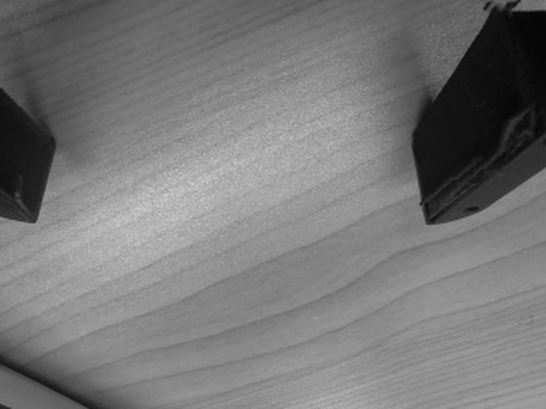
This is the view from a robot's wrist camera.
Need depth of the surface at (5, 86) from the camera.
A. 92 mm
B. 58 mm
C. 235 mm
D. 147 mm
A.
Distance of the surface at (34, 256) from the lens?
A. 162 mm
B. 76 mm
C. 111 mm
C.
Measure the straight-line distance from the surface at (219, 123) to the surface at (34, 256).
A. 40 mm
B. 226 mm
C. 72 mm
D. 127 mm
C.
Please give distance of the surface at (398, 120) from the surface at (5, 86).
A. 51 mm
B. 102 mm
B.
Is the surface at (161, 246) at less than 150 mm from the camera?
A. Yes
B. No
A.
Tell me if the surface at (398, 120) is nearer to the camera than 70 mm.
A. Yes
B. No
B.
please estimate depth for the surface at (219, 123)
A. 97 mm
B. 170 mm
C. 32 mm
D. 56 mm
A.
